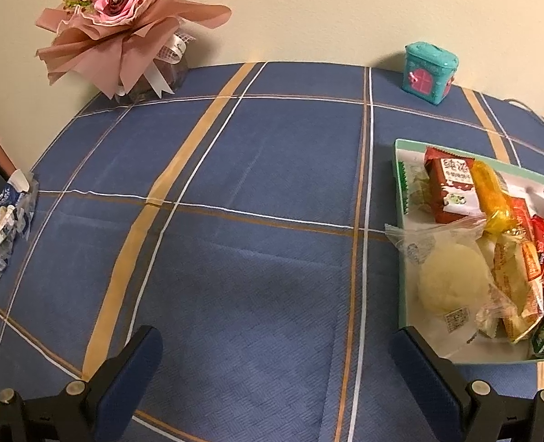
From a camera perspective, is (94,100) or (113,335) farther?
(94,100)

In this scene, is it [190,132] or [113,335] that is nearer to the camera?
[113,335]

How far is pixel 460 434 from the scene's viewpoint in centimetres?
4.7

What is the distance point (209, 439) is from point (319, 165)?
28.5 cm

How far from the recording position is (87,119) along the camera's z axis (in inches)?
19.20

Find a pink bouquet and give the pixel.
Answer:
(122, 27)

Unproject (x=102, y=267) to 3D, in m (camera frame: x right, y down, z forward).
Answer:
(-0.182, 0.046, 0.259)

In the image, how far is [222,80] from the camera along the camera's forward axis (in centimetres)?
46.8

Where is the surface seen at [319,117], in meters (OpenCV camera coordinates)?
(0.064, -0.142, 0.359)

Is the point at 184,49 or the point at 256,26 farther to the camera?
the point at 256,26

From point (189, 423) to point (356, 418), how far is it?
12.7cm

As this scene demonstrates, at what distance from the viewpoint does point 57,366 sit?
0.19m

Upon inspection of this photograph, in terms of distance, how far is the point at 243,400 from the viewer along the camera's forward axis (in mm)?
176

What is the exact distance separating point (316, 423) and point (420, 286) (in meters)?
0.12

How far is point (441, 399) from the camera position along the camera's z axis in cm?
6.1

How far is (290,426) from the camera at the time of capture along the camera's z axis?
0.526ft

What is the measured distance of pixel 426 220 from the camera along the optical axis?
0.24 m

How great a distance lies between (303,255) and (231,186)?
11.5 centimetres
